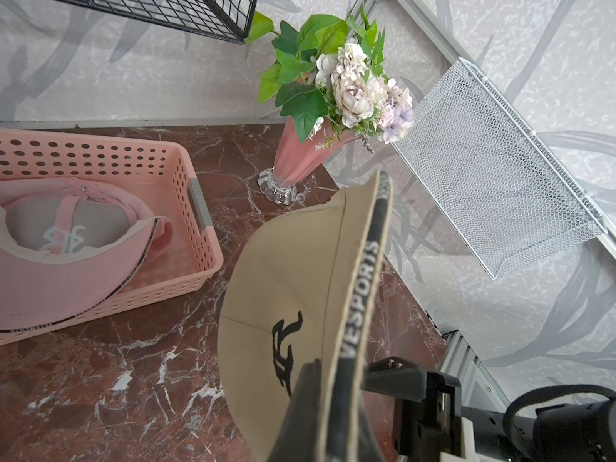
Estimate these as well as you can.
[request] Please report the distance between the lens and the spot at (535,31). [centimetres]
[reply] 43.0 centimetres
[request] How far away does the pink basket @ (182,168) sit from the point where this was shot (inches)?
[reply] 16.4 inches
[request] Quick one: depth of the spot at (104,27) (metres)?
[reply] 0.393 metres
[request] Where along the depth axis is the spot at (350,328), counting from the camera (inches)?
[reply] 2.8 inches
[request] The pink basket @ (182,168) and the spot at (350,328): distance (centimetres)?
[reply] 41.9 centimetres
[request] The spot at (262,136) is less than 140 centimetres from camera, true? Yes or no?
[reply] Yes
